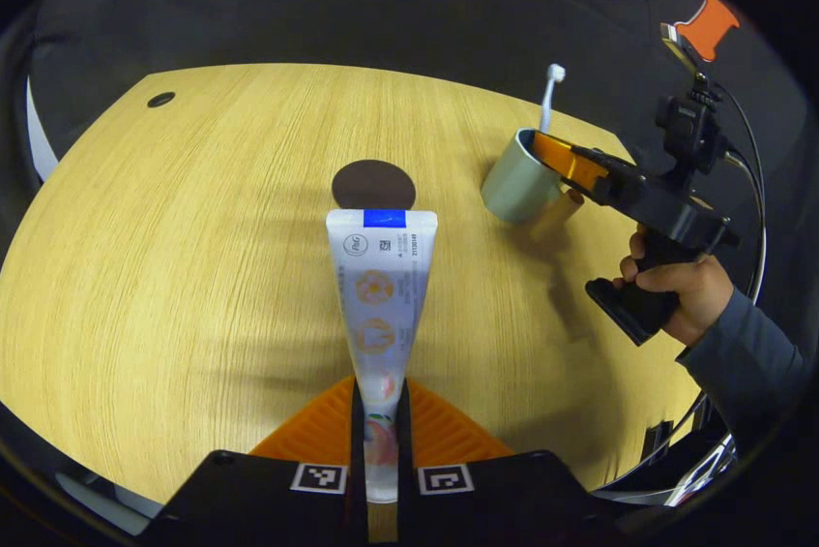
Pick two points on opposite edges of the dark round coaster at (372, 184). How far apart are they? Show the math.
True span ≈ 8.5 cm
Edges: (331, 184), (414, 184)
Apparent span = 414 - 331 = 83 px
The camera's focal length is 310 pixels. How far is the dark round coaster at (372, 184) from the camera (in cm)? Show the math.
Distance = focal length * true span / apparent span = 310 * 8.5 / 83 = 31.7 cm
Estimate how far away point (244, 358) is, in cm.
21.0
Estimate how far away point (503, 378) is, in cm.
23.7
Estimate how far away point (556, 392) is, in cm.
23.4
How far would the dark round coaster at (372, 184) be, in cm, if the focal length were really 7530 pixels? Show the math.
Distance = focal length * true span / apparent span = 7530 * 8.5 / 83 = 771.1 cm
